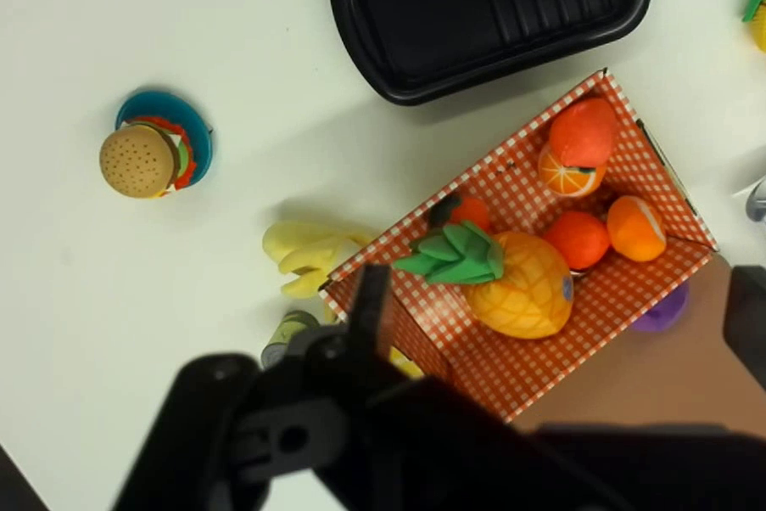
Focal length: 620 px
For someone behind the camera facing the same way, is the pineapple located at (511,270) on their right-hand side?
=> Yes
Of two statements, 'the rectangular red-checked cardboard-looking box located at (503,369) is left of the centre' and 'the rectangular red-checked cardboard-looking box located at (503,369) is right of the centre', which is true, the first or the second?
=> The second
If the robot was trying to centre the pineapple, did its aim overshoot to the left?
=> Yes
